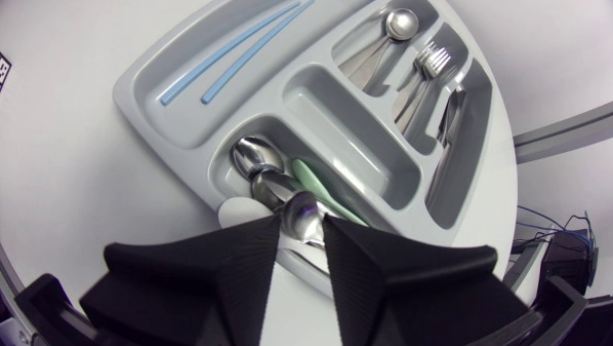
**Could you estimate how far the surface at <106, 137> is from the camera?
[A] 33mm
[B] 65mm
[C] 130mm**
C

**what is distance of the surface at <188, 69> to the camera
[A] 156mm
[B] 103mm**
A

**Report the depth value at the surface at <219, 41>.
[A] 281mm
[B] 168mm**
B

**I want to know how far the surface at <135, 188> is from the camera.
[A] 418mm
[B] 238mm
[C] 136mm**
C

